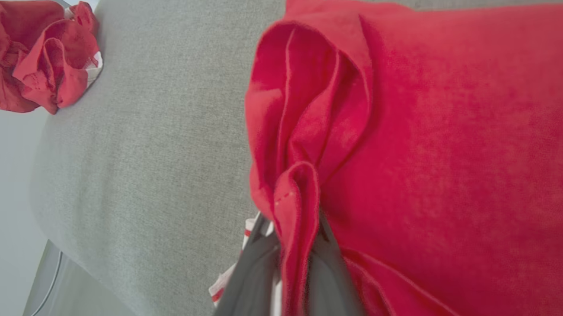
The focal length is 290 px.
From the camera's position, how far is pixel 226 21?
0.746 feet

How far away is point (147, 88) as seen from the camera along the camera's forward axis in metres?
0.270

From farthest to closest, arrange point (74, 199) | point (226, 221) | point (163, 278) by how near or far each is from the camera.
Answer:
point (74, 199) > point (163, 278) > point (226, 221)

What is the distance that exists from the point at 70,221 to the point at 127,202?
0.419 ft

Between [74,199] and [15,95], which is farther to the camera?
[15,95]

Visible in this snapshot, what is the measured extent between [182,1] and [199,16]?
4.5 centimetres

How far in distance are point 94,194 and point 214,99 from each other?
0.179 metres

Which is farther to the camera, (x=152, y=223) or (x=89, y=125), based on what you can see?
(x=89, y=125)

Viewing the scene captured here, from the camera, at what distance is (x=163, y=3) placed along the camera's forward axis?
30.7cm

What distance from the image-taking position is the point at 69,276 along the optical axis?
1.008 m

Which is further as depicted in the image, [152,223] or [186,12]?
[186,12]

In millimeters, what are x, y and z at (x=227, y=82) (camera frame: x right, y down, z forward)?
(-35, -50, 204)

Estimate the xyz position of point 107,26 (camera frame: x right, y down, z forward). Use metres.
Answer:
(-0.219, -0.165, 0.396)

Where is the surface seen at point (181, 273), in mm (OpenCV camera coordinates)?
(-67, 77, 190)

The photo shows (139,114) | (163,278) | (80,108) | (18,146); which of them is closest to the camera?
(163,278)

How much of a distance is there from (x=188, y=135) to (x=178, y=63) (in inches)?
2.74

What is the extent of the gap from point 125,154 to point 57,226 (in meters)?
0.165

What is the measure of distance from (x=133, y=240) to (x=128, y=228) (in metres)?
0.014

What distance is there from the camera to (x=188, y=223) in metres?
0.195

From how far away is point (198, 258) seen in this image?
182 millimetres

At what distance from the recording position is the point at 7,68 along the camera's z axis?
14.99 inches

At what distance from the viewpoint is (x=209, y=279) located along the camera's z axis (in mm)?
173

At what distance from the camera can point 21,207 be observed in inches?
35.82
